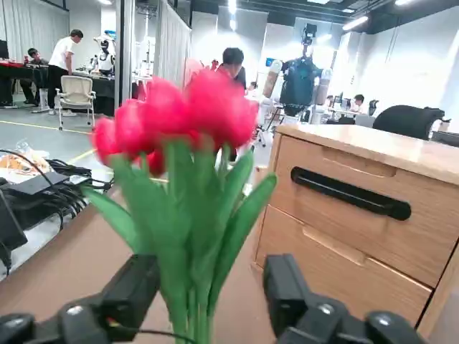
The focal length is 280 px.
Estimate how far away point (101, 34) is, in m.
6.21
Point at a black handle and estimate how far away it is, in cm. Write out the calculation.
Pixel: (350, 194)
Edge pixels: (290, 174), (411, 214)
Size in the image = √((411 − 290)² + (214 − 174)²) = 127 px
Physical size ≈ 20.3 cm
Depth = focal length × physical size ÷ size in the image = 280 × 20.3 ÷ 127 = 44.8 cm
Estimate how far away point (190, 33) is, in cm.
629.9
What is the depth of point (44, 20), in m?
5.89
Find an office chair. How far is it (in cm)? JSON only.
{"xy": [77, 94], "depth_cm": 466.2}
